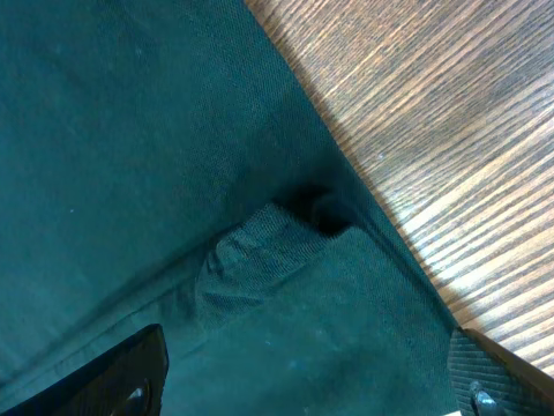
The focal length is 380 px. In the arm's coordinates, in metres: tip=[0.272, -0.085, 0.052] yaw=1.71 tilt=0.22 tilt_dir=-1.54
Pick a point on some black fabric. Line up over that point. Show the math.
Black fabric: pixel (162, 201)
Going straight down, the gripper lands at: (349, 237)
Offset right in the picture ≈ -0.085 m
Offset up in the picture ≈ 0.006 m
Picture right, in the arm's axes = (cos(yaw), sin(yaw)) = (cos(1.71), sin(1.71)) = (-0.139, 0.990)
Picture up, in the arm's axes = (-sin(yaw), cos(yaw)) = (-0.990, -0.139)
Move = offset right × picture right + offset up × picture up = -0.085 × (-0.139, 0.990) + 0.006 × (-0.990, -0.139) = (0.006, -0.085) m
Target = tip + move = (0.272, -0.085) + (0.006, -0.085) = (0.278, -0.170) m
Distance to move = √(0.006² + (-0.085)²) = 0.085 m
Lined up already (within 0.02 m)? 0.085 ≥ 0.02, so no
